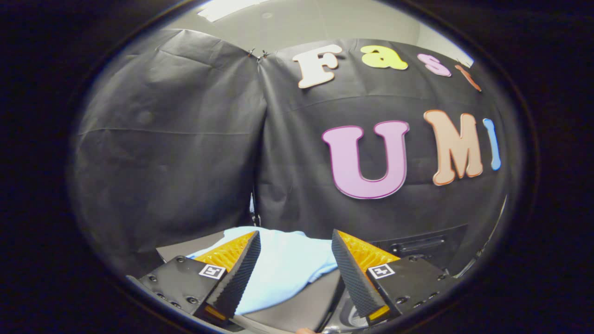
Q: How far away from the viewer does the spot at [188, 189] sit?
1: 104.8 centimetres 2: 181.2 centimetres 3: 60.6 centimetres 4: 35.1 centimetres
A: 4
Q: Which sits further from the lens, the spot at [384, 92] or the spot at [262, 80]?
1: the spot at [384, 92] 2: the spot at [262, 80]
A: 2
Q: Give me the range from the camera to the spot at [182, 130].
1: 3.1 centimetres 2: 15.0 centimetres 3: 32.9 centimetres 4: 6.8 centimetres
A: 3
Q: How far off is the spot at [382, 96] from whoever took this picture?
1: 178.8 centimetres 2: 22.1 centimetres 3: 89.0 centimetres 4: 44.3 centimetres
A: 4
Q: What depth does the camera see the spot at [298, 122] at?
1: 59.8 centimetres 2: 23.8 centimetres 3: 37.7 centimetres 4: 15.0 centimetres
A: 1
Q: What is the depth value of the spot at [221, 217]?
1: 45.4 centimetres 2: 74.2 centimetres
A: 1
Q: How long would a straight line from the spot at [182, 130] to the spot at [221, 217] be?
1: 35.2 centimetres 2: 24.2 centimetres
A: 1
